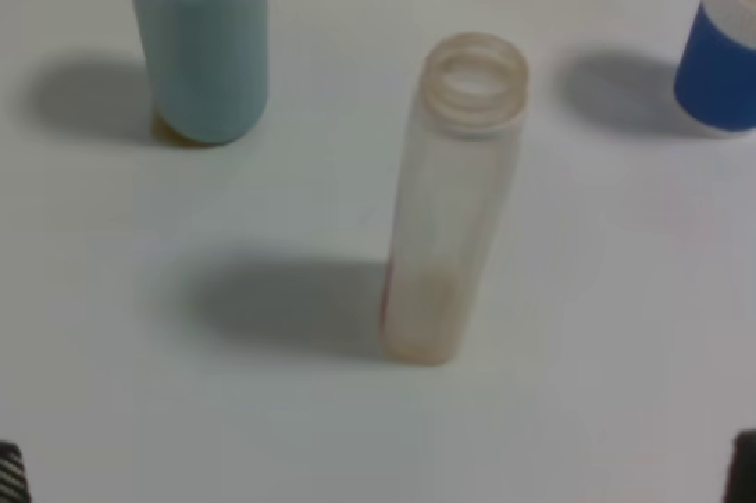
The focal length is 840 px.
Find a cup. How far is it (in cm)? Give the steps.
Pixel: (202, 13)
Endpoints: (145, 54), (267, 54)
Apparent size = 267 - 145 = 122 px
True size: about 6.1 cm
Depth = focal length * true size / apparent size = 840 * 6.1 / 122 = 42.0 cm
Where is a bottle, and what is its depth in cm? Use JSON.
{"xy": [482, 60], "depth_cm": 26.8}
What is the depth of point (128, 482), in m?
0.350
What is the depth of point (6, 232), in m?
0.422
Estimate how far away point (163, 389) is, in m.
0.376
